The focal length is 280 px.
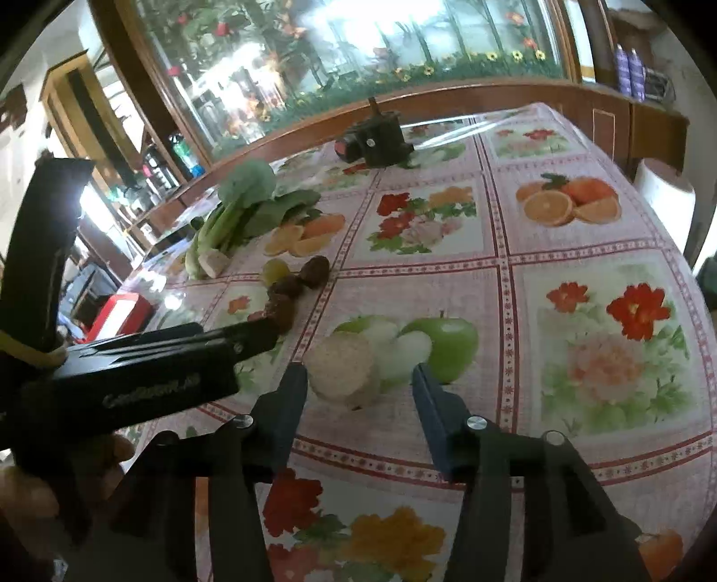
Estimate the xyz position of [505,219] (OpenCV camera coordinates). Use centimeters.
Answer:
(10.7, -5.7, 17.2)

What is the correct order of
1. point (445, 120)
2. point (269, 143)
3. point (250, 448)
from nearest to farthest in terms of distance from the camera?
point (250, 448) < point (445, 120) < point (269, 143)

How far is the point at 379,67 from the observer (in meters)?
0.806

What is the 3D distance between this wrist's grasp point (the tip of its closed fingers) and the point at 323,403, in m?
0.029

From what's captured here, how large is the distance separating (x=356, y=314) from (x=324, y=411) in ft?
0.211

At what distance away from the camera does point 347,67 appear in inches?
32.91

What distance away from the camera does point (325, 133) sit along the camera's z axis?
1.012m

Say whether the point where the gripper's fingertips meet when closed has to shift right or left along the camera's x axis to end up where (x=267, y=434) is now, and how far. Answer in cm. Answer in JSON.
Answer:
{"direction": "left", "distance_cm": 2.8}

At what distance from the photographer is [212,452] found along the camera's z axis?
0.062 m

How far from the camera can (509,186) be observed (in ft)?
0.629

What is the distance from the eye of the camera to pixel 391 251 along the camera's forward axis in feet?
0.656

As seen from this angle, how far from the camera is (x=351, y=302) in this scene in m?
0.182

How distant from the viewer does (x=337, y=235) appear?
0.788 feet

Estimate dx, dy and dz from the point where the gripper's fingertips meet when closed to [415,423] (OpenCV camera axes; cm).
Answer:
(2.6, 2.1, -1.4)

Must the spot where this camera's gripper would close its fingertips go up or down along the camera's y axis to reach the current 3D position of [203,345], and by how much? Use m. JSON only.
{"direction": "up", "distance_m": 0.020}

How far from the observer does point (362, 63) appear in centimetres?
81.0

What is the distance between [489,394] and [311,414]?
0.297 ft

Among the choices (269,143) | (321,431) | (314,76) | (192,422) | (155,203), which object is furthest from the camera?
(155,203)

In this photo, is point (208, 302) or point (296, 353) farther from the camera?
point (208, 302)

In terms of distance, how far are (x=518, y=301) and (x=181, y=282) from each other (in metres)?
0.371

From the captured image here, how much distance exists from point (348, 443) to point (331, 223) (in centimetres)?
19.9

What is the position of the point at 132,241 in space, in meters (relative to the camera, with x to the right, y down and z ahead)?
(-1.831, -0.467, 1.666)

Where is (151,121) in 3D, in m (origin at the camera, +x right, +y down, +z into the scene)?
(-1.183, -1.022, 1.000)

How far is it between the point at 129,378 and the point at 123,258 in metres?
4.025

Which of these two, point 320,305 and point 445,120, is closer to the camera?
point 320,305

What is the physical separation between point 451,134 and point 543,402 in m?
0.343

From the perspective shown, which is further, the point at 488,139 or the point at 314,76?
the point at 314,76
